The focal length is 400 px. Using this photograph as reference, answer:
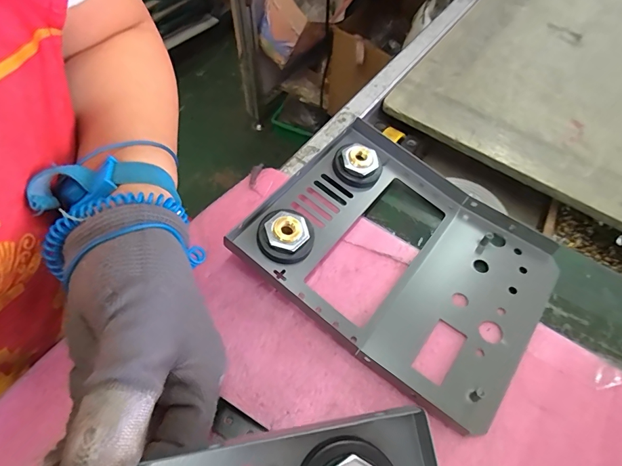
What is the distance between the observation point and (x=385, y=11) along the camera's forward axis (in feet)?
3.740

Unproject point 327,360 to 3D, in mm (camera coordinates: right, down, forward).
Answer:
(10, 79, 246)

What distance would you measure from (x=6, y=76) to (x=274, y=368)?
0.667 feet

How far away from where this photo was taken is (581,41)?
457 millimetres

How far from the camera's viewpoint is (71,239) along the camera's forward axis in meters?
0.191

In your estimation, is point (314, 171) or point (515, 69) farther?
point (515, 69)

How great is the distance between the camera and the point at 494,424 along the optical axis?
22.7 centimetres

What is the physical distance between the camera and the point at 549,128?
1.246 ft

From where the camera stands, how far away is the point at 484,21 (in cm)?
47.9

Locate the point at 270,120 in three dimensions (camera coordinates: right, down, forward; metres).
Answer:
(-0.140, -0.386, 1.355)

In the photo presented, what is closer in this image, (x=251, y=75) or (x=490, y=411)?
(x=490, y=411)

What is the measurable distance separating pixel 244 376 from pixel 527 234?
22.3 centimetres

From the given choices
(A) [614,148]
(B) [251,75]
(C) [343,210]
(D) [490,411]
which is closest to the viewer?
(D) [490,411]

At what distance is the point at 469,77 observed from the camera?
0.421 meters

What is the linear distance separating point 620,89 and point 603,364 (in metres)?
0.315

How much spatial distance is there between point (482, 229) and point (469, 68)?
215 mm

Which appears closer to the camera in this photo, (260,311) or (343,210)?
(260,311)

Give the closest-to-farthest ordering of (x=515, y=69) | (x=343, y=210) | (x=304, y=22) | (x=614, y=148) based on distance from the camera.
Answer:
(x=343, y=210)
(x=614, y=148)
(x=515, y=69)
(x=304, y=22)

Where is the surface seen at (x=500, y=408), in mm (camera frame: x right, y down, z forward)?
(111, 103, 232)

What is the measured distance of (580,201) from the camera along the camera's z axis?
337 mm

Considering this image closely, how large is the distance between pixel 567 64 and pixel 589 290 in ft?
0.938

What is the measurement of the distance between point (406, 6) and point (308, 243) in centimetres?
116.1

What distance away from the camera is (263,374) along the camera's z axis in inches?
9.44
